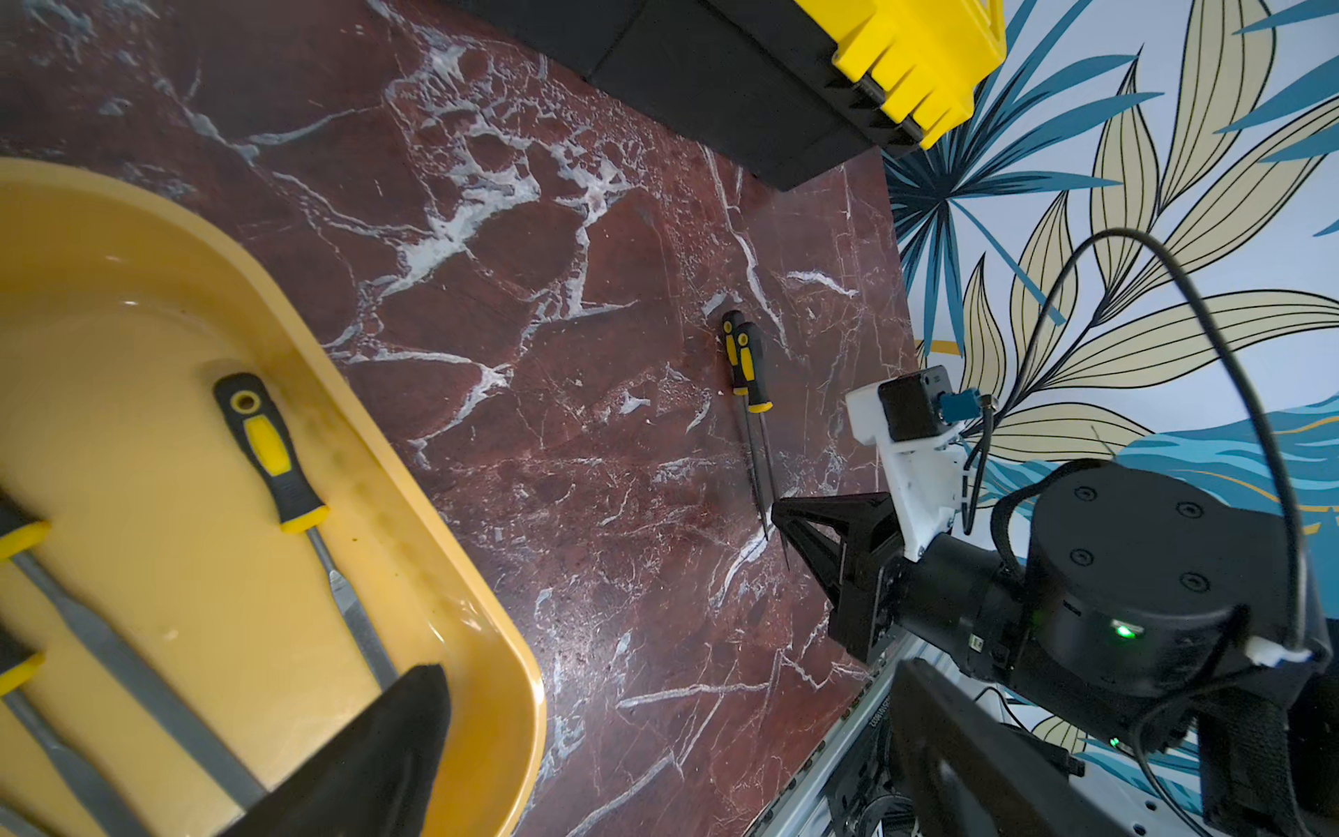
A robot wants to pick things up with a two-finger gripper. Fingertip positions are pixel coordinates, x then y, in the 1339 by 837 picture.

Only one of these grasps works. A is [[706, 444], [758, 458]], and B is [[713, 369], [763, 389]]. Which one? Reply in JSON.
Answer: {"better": "B", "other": "slips"}

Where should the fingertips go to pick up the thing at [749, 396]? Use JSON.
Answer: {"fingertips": [[713, 386], [766, 374]]}

